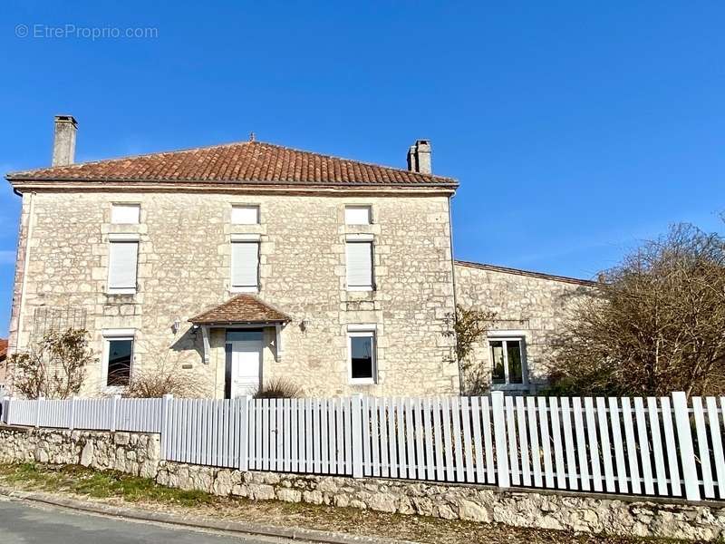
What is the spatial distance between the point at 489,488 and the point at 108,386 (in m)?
9.85

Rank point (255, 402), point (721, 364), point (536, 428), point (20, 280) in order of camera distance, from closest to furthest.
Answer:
point (536, 428), point (255, 402), point (721, 364), point (20, 280)

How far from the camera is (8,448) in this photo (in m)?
9.23

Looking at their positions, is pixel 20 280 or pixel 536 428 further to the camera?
pixel 20 280

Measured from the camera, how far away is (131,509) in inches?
243

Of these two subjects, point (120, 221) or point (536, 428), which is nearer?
point (536, 428)

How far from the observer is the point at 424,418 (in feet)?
19.9

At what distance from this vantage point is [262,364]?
1209cm

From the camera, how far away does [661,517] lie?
482 cm

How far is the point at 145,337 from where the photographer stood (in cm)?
1193

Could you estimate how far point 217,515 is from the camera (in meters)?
5.83

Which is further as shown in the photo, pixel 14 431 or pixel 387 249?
pixel 387 249

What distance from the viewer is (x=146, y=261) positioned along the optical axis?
12.4 m

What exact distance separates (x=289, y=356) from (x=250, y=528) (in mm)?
6777

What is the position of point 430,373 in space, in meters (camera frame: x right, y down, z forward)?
(1.71, 2.53, 12.27)

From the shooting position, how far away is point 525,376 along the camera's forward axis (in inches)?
528

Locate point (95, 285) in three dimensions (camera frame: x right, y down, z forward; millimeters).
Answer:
(-6604, 325, 12133)

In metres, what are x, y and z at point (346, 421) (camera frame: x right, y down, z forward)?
(-0.20, 1.92, 6.31)

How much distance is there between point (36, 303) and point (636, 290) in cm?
1319

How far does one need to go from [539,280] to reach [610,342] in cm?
512

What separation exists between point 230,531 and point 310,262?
8.04 m

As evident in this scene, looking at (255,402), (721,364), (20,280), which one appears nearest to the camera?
(255,402)

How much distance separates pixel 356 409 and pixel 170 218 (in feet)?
28.3
